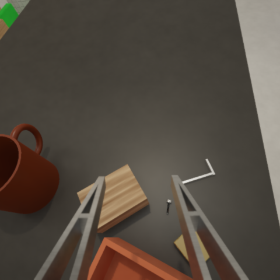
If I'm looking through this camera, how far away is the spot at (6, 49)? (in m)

The depth is 0.497 meters.

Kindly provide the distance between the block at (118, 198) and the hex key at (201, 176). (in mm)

Around 125 millimeters.

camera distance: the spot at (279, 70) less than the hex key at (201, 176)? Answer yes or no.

No

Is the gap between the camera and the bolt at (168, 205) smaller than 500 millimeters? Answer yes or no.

Yes

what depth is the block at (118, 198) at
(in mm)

About 231 millimeters.

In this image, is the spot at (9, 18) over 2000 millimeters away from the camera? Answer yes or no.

No

